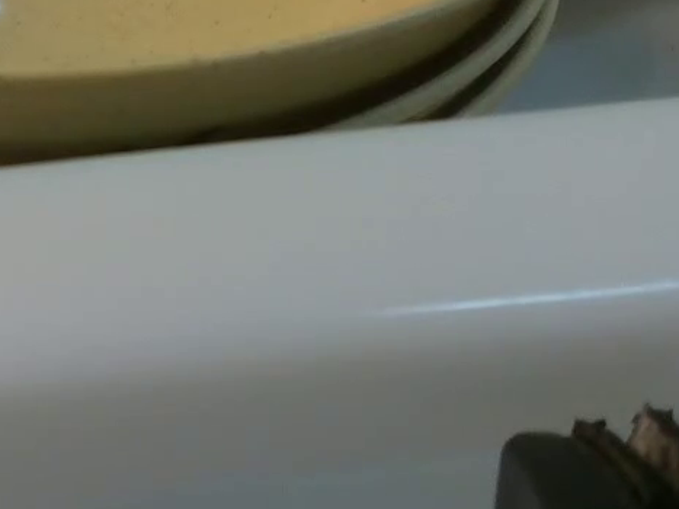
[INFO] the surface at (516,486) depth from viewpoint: 12 cm
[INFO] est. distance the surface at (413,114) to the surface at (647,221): 8 cm
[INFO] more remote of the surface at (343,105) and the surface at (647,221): The surface at (343,105)
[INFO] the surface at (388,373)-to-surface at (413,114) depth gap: 8 cm
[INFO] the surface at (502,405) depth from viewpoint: 14 cm
